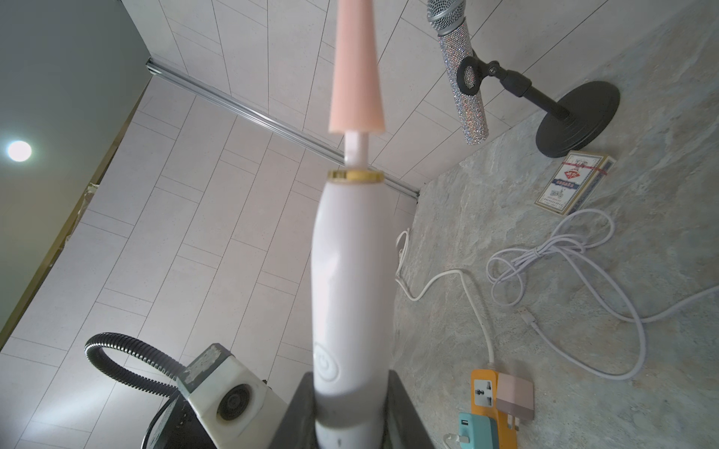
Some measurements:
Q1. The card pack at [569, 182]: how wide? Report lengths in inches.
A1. I'd estimate 2.2 in.

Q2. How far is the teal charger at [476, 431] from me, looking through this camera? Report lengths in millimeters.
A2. It's 331 mm away.

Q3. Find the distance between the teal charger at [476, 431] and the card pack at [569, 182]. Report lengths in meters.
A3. My estimate is 0.359 m.

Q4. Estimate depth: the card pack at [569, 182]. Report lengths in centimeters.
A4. I'd say 37.9 cm.

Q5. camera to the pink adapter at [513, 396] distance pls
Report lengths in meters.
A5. The depth is 0.338 m.

